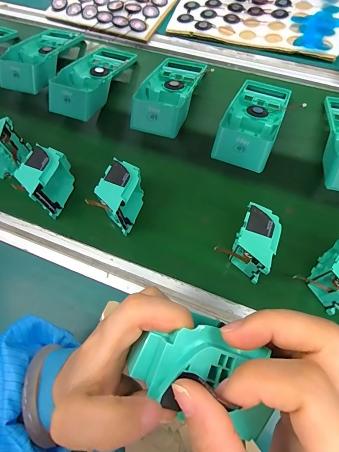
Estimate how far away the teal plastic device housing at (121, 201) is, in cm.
38.0
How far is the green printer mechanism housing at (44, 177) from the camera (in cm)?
40.0
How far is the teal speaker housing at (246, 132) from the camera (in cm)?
44.6
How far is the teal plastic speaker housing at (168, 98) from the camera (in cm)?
47.3
